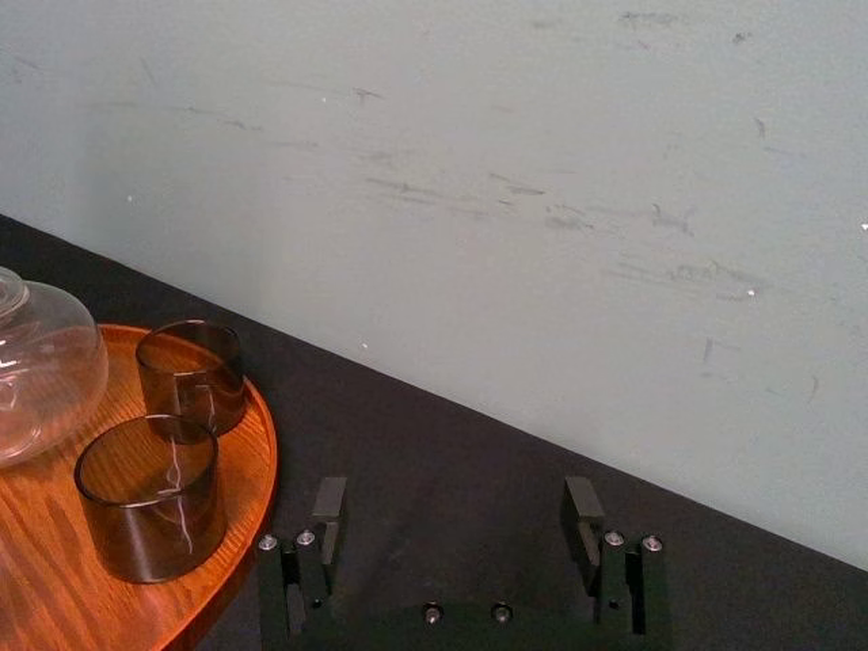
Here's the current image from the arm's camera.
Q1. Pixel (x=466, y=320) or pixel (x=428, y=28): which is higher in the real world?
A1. pixel (x=428, y=28)

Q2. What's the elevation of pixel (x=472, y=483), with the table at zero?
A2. 0.000 m

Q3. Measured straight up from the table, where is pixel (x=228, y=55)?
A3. 0.226 m

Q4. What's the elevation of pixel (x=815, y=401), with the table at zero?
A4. 0.097 m

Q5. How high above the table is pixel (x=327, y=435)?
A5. 0.000 m

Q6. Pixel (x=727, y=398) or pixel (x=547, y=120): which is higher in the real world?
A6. pixel (x=547, y=120)

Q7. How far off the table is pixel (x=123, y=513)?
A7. 0.056 m

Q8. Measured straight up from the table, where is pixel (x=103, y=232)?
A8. 0.026 m

